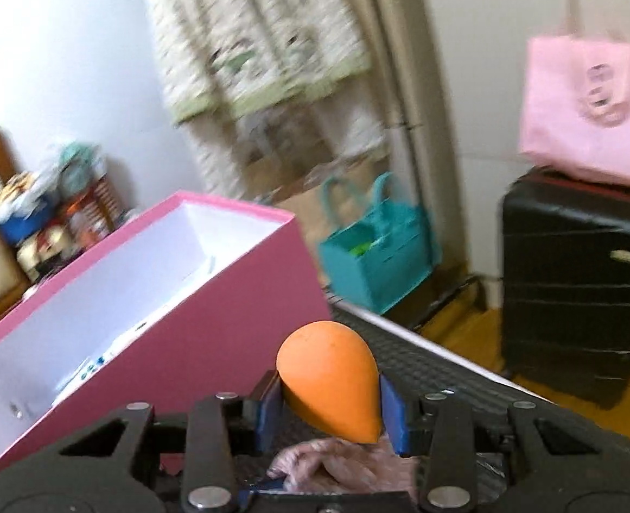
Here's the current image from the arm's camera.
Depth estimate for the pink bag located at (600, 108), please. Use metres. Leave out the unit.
0.554

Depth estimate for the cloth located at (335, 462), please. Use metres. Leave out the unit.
0.163

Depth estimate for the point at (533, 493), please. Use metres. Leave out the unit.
0.051

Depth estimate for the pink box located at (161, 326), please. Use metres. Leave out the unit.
0.230

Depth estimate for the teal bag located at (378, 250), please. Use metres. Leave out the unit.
0.999

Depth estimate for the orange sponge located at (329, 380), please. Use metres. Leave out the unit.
0.126

